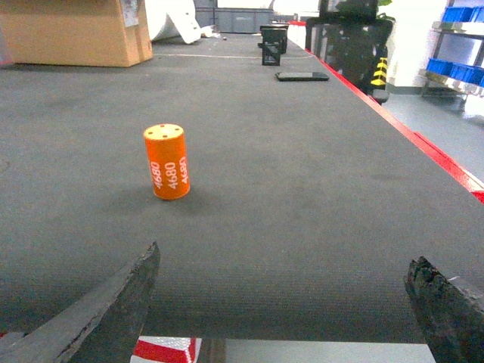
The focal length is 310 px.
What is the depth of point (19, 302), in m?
0.272
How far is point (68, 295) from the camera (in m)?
0.270
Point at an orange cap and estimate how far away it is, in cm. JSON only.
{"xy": [168, 162], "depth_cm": 34.2}
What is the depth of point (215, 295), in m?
0.273
